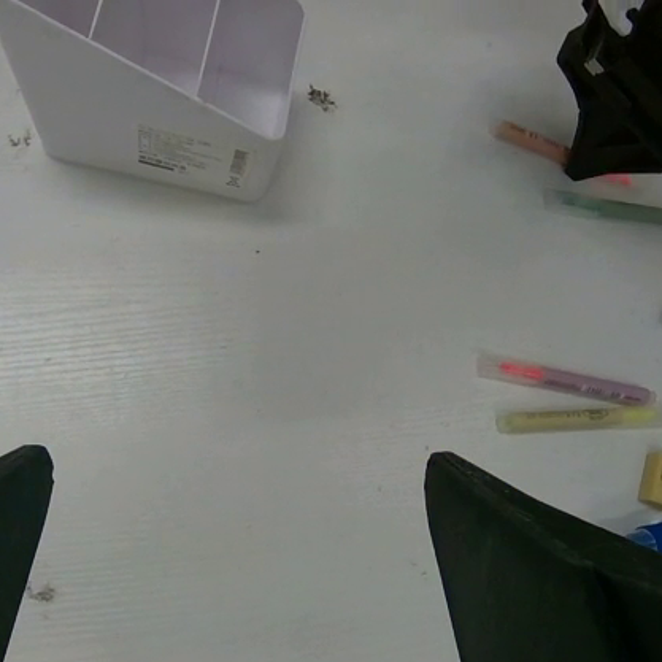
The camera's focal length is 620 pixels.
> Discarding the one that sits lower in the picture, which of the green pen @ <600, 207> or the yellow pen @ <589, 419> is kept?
the green pen
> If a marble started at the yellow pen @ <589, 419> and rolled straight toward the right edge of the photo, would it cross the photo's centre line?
no
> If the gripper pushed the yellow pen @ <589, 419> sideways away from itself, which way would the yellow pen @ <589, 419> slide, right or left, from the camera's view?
right
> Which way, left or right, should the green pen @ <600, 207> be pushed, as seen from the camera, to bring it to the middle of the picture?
left
